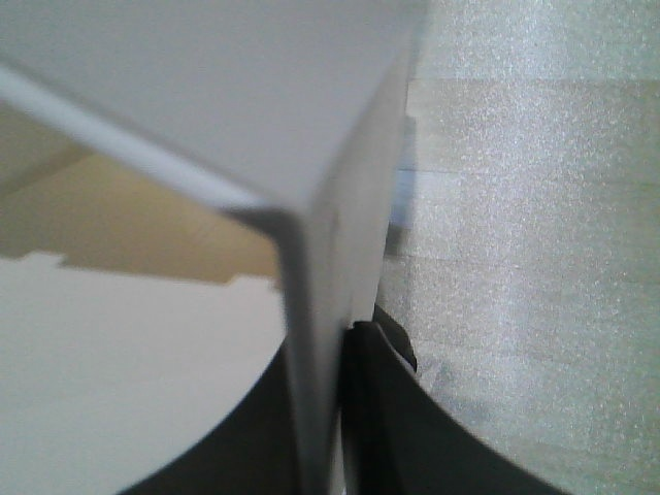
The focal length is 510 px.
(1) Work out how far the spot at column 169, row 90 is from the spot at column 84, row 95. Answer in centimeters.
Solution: 5.9
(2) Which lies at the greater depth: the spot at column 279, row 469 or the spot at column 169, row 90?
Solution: spot at column 169, row 90
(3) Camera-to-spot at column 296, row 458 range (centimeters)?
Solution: 6.7
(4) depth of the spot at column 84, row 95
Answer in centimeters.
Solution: 16.9
